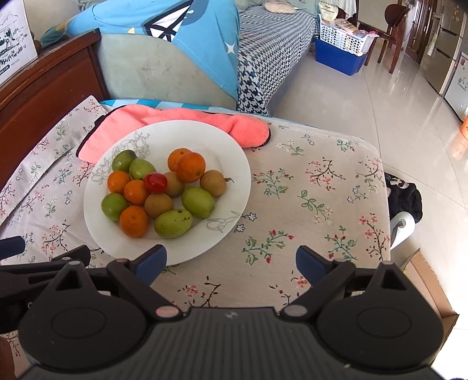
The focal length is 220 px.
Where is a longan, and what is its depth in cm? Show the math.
Location: (213, 183)
Opposite edges: (203, 174), (225, 191)
Size in the image = sqrt((225 - 203)**2 + (191 - 174)**2) = 28 px
Physical size ~ 2.8 cm
Distance = focal length * physical size / size in the image = 220 * 2.8 / 28 = 22.0 cm
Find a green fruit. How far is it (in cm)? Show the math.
Location: (173, 224)
Opposite edges: (155, 231), (192, 215)
Size in the image = sqrt((192 - 155)**2 + (231 - 215)**2) = 40 px
Physical size ~ 3.8 cm
Distance = focal length * physical size / size in the image = 220 * 3.8 / 40 = 20.9 cm
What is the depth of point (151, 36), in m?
0.285
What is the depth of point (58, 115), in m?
0.311
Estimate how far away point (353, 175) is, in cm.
26.7
